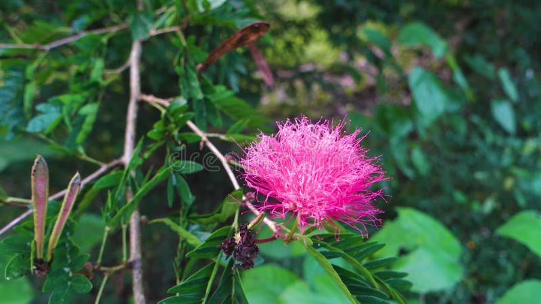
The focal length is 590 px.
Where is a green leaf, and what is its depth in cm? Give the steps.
Position in the image: (422, 250)
Endpoints: (387, 221), (455, 283)
Apparent size = √((455 - 387)² + (283 - 221)²) = 92 px
Actual size ≈ 6.7 cm
Depth = focal length · actual size / apparent size = 590 · 6.7 / 92 = 43.0 cm
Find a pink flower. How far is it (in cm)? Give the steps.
Position in the image: (314, 175)
Endpoints: (244, 150), (381, 195)
Apparent size = √((381 - 244)² + (195 - 150)²) = 144 px
Actual size ≈ 6.1 cm
Depth = focal length · actual size / apparent size = 590 · 6.1 / 144 = 25.0 cm
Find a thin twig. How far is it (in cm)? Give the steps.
Position in the image: (216, 153)
Endpoints: (145, 94), (277, 232)
Apparent size = √((277 - 145)² + (232 - 94)²) = 191 px
Actual size ≈ 8.3 cm
Depth = focal length · actual size / apparent size = 590 · 8.3 / 191 = 25.6 cm
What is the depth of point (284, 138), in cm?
25.5
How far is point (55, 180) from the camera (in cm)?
54.9
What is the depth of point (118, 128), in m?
0.522
